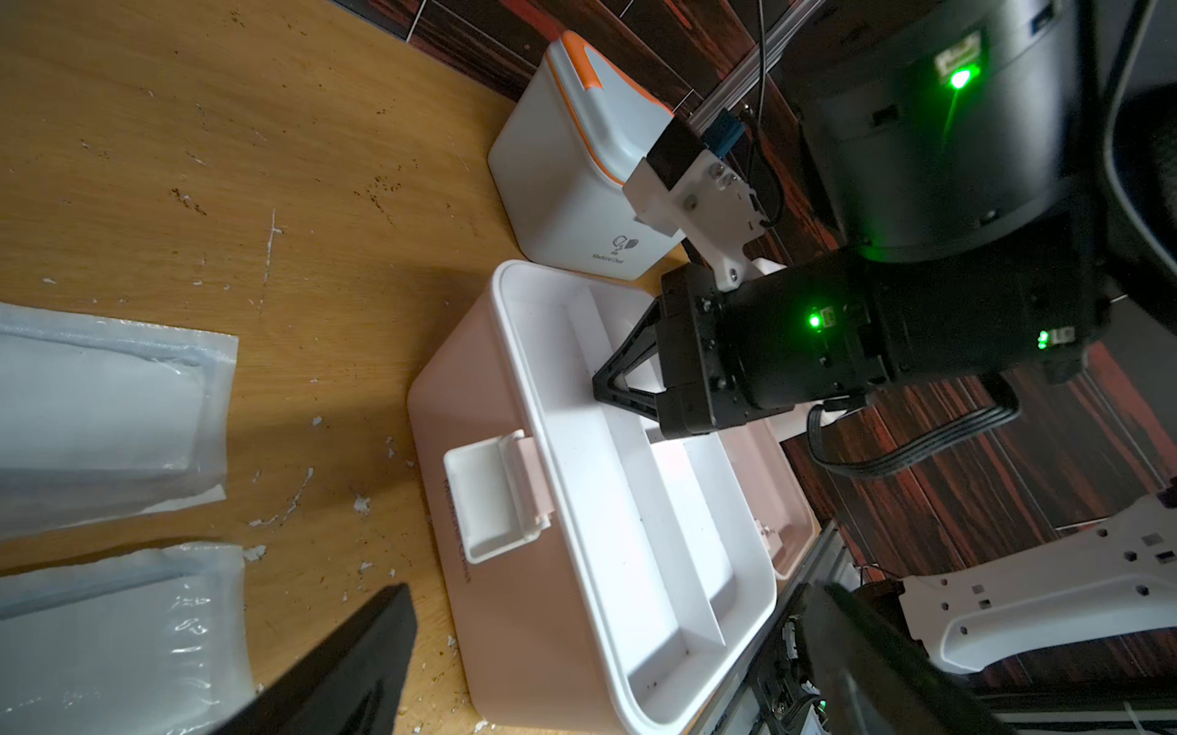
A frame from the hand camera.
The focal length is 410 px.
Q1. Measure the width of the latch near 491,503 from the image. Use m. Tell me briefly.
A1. The physical width of the latch near 491,503 comes out to 0.038 metres.

